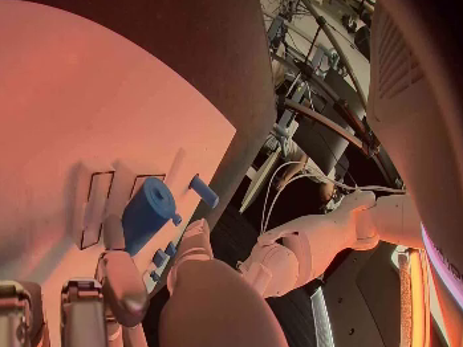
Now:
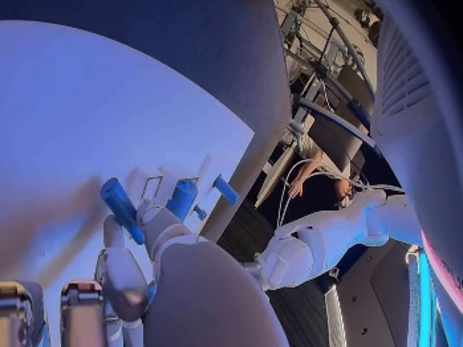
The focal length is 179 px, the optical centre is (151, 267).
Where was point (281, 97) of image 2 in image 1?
[265, 94]
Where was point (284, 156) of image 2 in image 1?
[268, 162]
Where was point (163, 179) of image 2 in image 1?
[117, 175]
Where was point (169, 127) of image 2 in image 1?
[123, 111]
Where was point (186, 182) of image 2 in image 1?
[149, 178]
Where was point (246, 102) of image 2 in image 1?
[225, 92]
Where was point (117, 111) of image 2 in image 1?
[45, 89]
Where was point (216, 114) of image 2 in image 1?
[188, 100]
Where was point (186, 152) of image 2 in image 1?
[150, 145]
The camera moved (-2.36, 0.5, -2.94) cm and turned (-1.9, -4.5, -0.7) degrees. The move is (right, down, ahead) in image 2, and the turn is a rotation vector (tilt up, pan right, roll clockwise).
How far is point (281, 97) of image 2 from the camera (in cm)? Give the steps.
In image 1: (265, 94)
Lens distortion: too large to triangulate
Estimated depth: about 25.4 cm
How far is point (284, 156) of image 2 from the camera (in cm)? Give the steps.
In image 1: (268, 162)
Lens distortion: too large to triangulate
Estimated depth: about 116.7 cm
